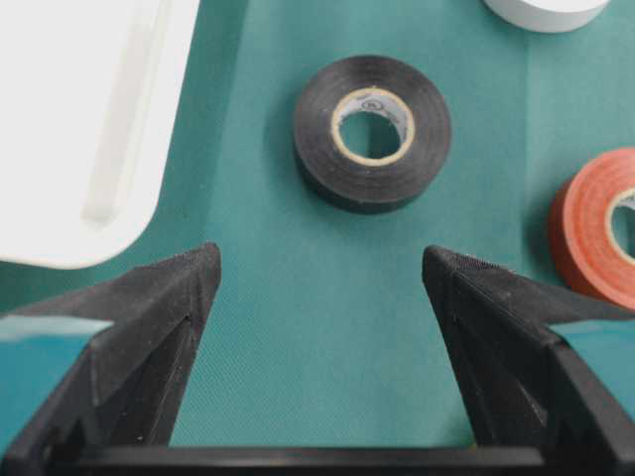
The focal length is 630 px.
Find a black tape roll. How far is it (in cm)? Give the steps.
Pixel: (378, 84)
Endpoints: (294, 133), (450, 133)
Size in pixels = 450 - 294 = 156 px
Actual size ≈ 6.9 cm
Distance from the camera = focal length * actual size / size in pixels = 630 * 6.9 / 156 = 27.9 cm
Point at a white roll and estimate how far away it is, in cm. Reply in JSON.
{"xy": [537, 15], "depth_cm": 30.1}
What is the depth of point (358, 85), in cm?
28.1
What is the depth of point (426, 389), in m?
0.265
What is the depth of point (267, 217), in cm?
28.0
